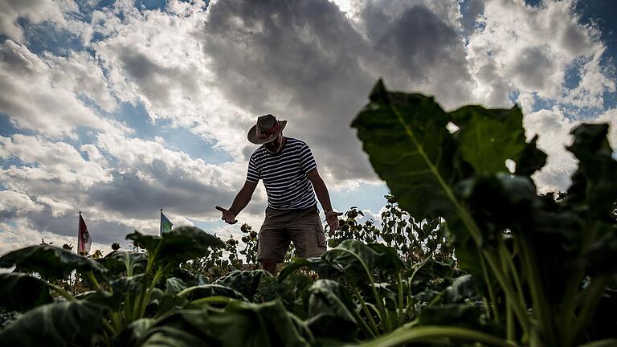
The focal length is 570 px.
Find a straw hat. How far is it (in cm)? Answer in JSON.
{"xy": [266, 129], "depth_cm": 467.1}
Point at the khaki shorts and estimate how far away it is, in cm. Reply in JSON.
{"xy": [290, 232], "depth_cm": 468.7}
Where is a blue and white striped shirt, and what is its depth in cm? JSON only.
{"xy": [284, 174], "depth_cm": 464.0}
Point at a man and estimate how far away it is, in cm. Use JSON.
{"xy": [283, 194], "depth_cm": 469.0}
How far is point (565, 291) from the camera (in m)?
1.80
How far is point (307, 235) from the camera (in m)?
4.61
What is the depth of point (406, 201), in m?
1.97
